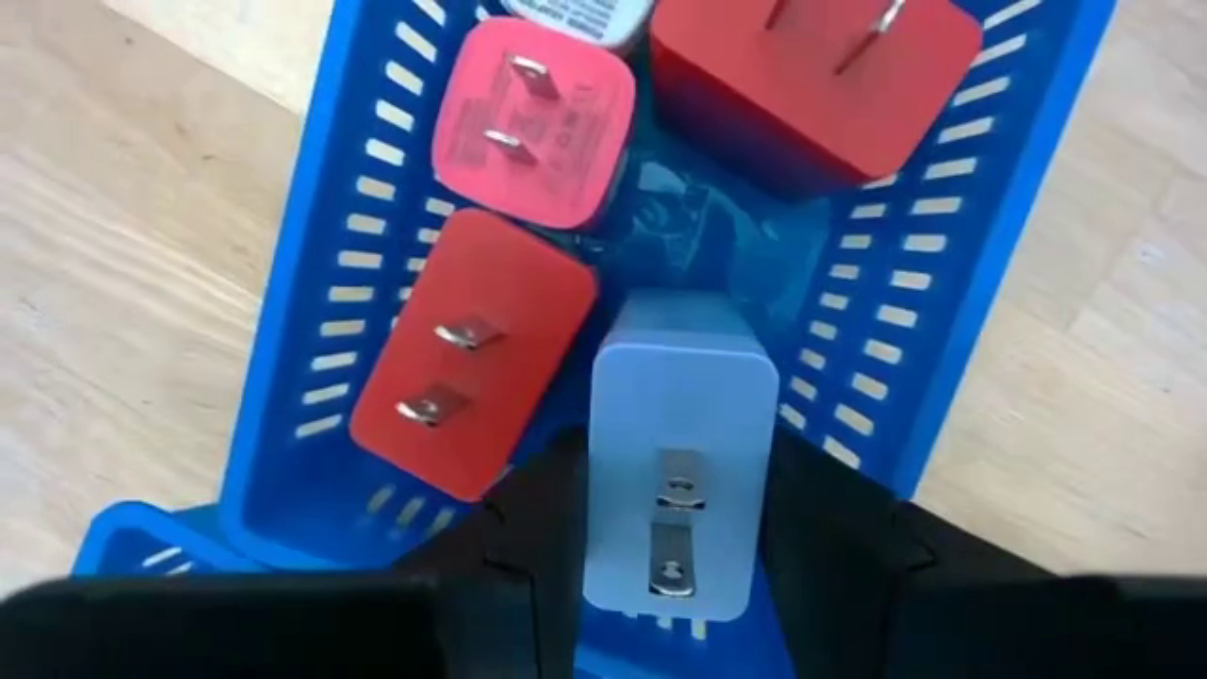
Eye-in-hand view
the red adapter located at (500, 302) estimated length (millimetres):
46
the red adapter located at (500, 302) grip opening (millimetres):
27
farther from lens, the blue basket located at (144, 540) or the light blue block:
blue basket
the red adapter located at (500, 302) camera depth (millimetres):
99
